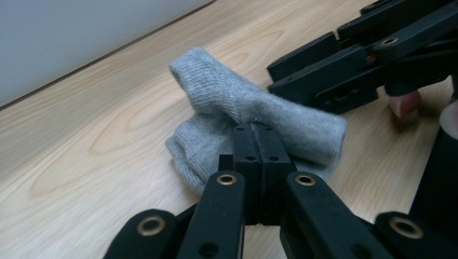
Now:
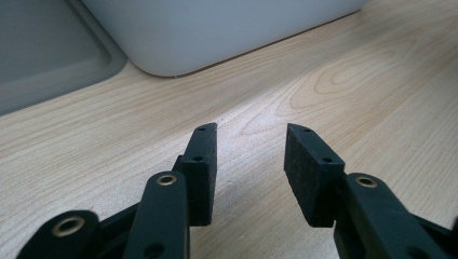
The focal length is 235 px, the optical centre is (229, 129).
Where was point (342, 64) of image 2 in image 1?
[159, 91]
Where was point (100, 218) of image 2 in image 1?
on the gripper
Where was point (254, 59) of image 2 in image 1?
[11, 115]
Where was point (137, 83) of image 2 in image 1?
out of view
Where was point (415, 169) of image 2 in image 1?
out of view
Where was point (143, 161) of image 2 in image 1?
out of view
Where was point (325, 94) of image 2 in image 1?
[105, 153]
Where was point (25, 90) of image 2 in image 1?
out of view
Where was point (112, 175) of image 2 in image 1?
out of view
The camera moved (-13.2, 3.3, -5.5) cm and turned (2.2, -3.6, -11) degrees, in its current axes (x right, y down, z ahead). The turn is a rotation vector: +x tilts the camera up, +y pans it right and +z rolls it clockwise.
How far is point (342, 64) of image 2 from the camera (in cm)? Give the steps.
Same point in image 1: (159, 91)
Lens distortion: small
Without the rotation = (159, 91) rotated by (-2.2, 3.6, 11) degrees = (183, 90)
Disparity in x = 183 - 342 = -159 px
Pixels from centre = 183 - 229 = -46 px
Depth = (focal length * move right - pixels from centre * move ahead) / disparity = (235 * (-13.2) - (-46) * (-5.5)) / (-159) = (-3102 - 253) / (-159) = -3355 / (-159) = 21.1 cm
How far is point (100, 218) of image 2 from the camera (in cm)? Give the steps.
Same point in image 1: it moves with the camera, so can't triangulate
Depth: about 10.3 cm
